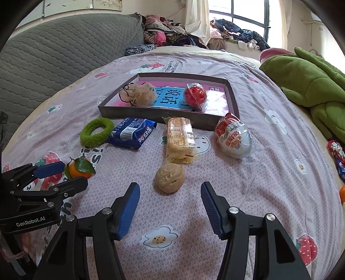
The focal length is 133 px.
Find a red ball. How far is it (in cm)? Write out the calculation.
Position in the image: (195, 95)
Edge pixels: (183, 93), (206, 99)
Span in the image = sqrt((206 - 183)**2 + (99 - 93)**2) = 24 px
Actual span ~ 4.7 cm
Depth = focal length * actual span / span in the image = 133 * 4.7 / 24 = 26.0 cm
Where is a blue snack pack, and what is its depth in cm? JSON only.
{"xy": [132, 132], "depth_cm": 18.8}
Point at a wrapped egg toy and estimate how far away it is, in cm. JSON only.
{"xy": [235, 138], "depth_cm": 16.1}
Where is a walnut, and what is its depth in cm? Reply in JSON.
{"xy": [169, 177], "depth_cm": 13.7}
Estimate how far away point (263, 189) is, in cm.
14.2
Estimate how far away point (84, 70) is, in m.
0.635
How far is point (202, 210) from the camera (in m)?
0.132
